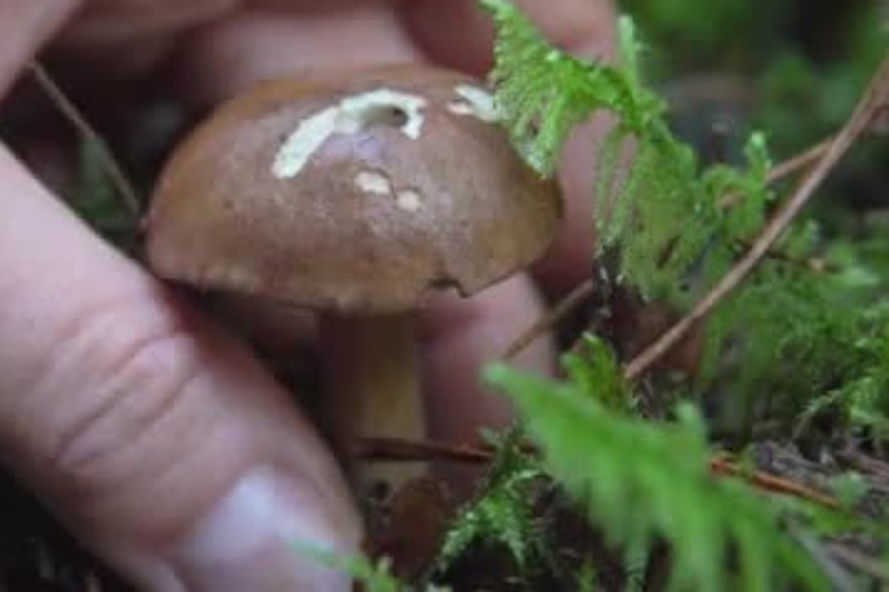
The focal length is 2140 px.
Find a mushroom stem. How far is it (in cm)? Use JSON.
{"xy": [372, 391], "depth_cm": 25.9}
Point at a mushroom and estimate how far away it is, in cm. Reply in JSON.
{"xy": [354, 225], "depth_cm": 22.1}
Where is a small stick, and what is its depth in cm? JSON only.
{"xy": [827, 152], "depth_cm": 22.9}
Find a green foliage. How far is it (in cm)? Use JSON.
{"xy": [628, 182], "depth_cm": 22.9}
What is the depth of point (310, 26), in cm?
31.7
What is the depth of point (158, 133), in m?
0.329
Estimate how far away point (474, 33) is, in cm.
32.2
